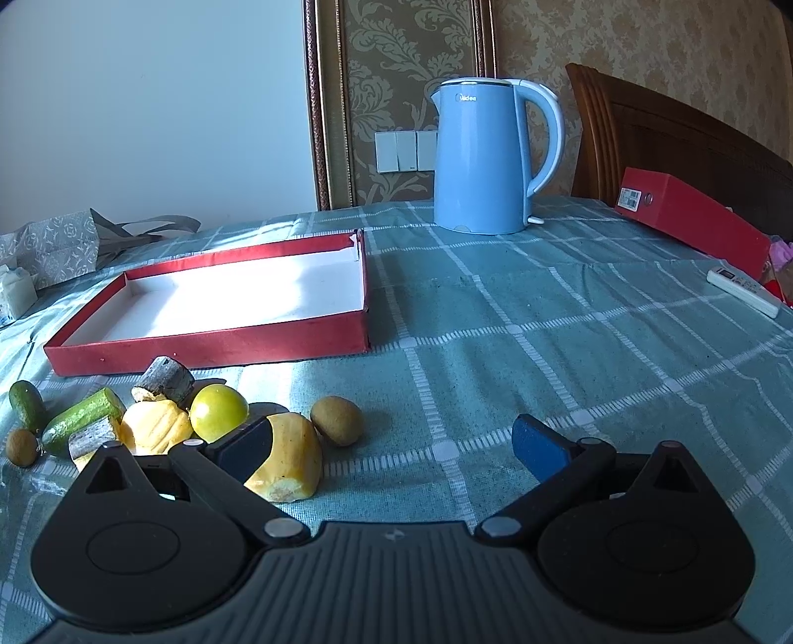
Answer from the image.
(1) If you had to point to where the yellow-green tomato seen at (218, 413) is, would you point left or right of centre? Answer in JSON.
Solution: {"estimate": "left"}
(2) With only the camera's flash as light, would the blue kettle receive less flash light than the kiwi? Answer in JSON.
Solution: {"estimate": "yes"}
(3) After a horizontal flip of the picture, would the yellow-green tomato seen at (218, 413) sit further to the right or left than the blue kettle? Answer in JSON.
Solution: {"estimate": "right"}
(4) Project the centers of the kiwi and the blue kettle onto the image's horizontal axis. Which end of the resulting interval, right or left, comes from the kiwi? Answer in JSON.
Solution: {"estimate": "left"}
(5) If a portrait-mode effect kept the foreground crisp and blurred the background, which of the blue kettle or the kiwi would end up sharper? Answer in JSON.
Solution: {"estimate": "the kiwi"}
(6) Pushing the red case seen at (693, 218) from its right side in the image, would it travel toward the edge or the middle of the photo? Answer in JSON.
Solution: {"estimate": "the middle"}
